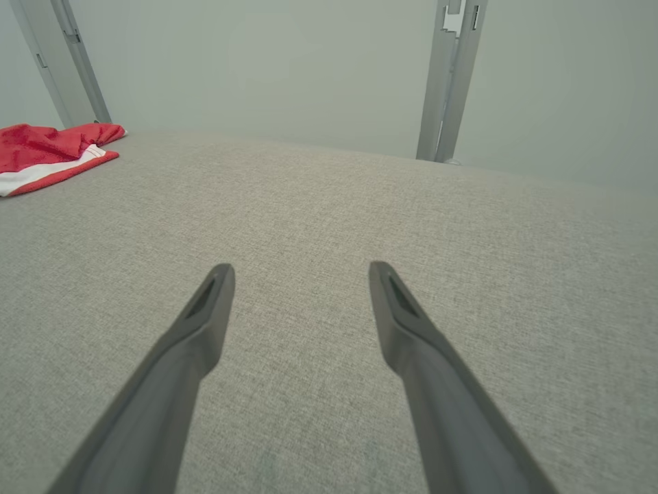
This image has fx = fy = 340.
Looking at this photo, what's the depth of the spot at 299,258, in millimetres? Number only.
253
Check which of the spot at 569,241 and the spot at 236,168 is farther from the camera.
spot at 236,168
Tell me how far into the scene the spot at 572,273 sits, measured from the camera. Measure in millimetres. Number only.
243
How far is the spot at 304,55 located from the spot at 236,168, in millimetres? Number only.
428
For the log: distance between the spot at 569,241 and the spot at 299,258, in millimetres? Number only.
203
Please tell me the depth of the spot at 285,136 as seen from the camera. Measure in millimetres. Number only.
806
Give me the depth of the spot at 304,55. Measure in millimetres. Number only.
683
